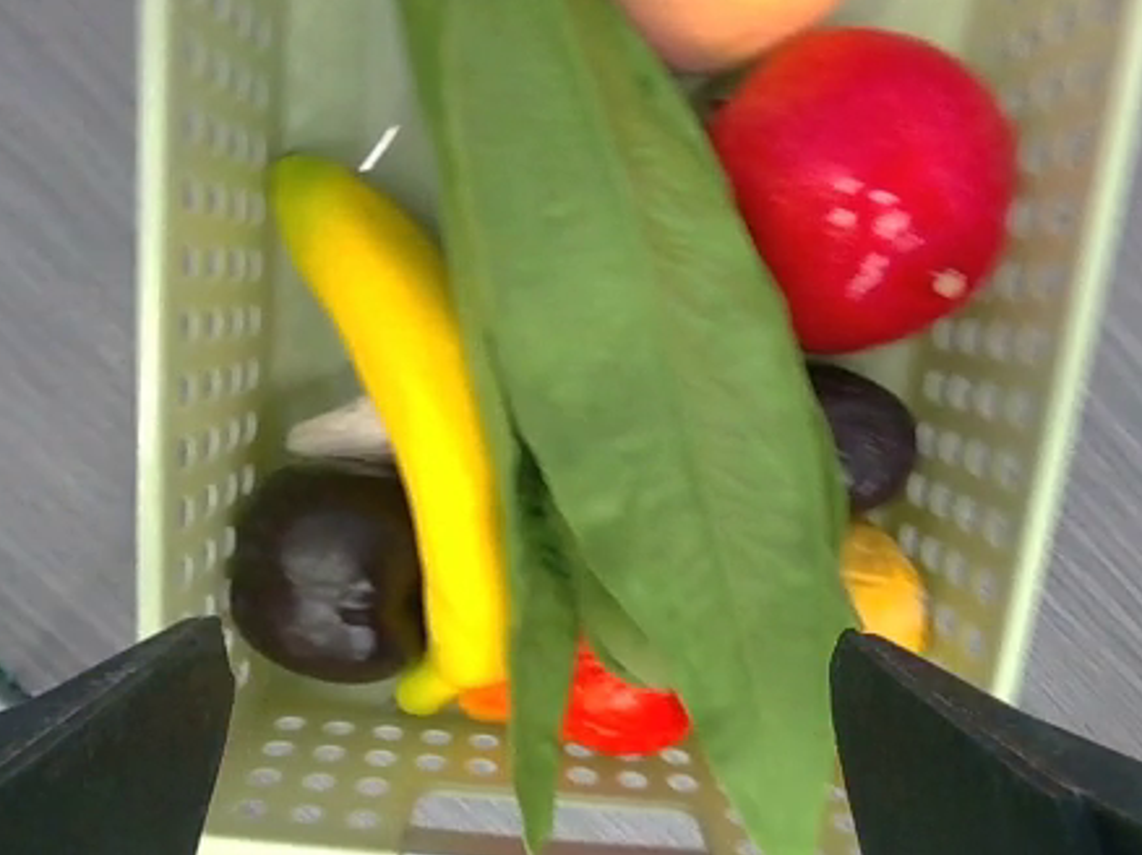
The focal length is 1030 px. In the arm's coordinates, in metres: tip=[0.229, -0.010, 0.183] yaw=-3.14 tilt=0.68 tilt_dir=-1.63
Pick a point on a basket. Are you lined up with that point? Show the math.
Basket: at (272, 50)
Where the gripper would land, going straight down: (512, 534)
Gap right in the image ≈ -0.063 m
Gap up in the image ≈ 0.116 m
Image right, in the arm's axes = (cos(yaw), sin(yaw)) = (cos(-3.14), sin(-3.14)) = (-1.000, -0.002)
Image up, in the arm's axes = (-sin(yaw), cos(yaw)) = (0.002, -1.000)
Move = gap right × image right + gap up × image up = -0.063 × (-1.000, -0.002) + 0.116 × (0.002, -1.000) = (0.063, -0.116) m
Goal = tip + move = (0.229, -0.010) + (0.063, -0.116) = (0.292, -0.126) m
Length of the move = √(0.063² + (-0.116)²) = 0.132 m
Lined up (within 0.02 m)? 0.132 ≥ 0.02, so no
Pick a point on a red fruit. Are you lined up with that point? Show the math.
Red fruit: at (869, 155)
Where the gripper would land, going straight down: (512, 534)
Gap right in the image ≈ 0.077 m
Gap up in the image ≈ 0.083 m
Image right, in the arm's axes = (cos(yaw), sin(yaw)) = (cos(-3.14), sin(-3.14)) = (-1.000, -0.002)
Image up, in the arm's axes = (-sin(yaw), cos(yaw)) = (0.002, -1.000)
Move = gap right × image right + gap up × image up = 0.077 × (-1.000, -0.002) + 0.083 × (0.002, -1.000) = (-0.077, -0.083) m
Goal = tip + move = (0.229, -0.010) + (-0.077, -0.083) = (0.152, -0.093) m
Length of the move = √((-0.077)² + (-0.083)²) = 0.113 m
Lined up (within 0.02 m)? 0.113 ≥ 0.02, so no
